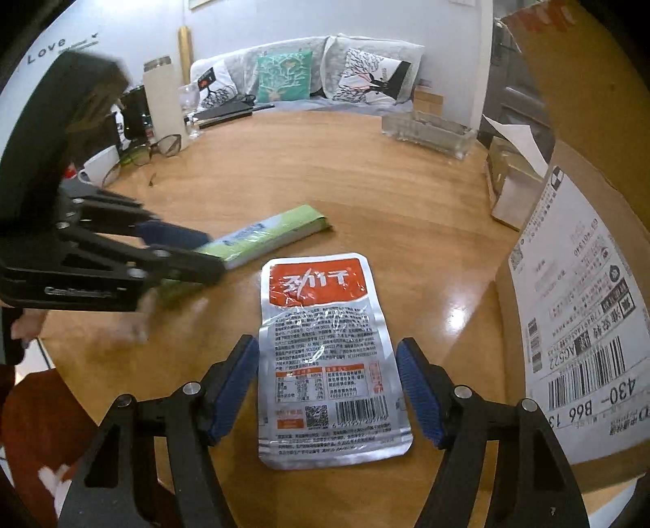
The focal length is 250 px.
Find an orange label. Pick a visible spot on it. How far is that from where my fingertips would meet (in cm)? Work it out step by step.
Where the fingertips would meet: pixel (325, 345), depth ≈ 12.9 cm
Orange label: pixel (330, 281), depth ≈ 15.1 cm
Forward = object depth − fingertip depth = 15.1 − 12.9 = 2.2 cm
Right of the fingertips ≈ 0.3 cm
Down from the fingertips ≈ -3.4 cm
Straight-line distance = √(forward² + right² + down²) = √(2.2² + 0.3² + (-3.4)²) = 4.1 cm
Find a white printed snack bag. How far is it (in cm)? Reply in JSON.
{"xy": [330, 398], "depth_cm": 10.2}
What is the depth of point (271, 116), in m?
0.52
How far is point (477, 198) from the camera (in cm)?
24.5
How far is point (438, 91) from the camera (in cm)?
117.8
